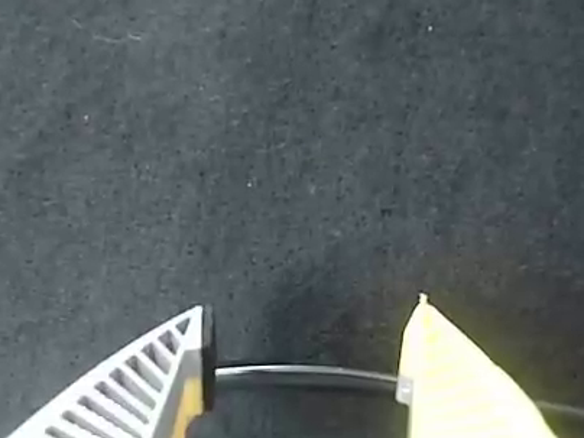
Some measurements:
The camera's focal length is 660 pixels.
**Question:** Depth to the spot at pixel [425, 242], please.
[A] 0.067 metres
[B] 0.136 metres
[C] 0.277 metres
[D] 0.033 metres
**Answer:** B

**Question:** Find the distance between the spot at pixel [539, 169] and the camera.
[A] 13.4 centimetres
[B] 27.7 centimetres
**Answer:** A

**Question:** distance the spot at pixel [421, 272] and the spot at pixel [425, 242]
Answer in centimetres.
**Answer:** 0.6 centimetres

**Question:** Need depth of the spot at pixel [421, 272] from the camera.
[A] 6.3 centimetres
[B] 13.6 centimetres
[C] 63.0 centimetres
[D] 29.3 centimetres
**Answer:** B

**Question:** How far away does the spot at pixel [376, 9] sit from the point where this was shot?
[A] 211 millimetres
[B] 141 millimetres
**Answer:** B

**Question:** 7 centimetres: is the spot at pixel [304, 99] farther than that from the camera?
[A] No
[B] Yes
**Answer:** B

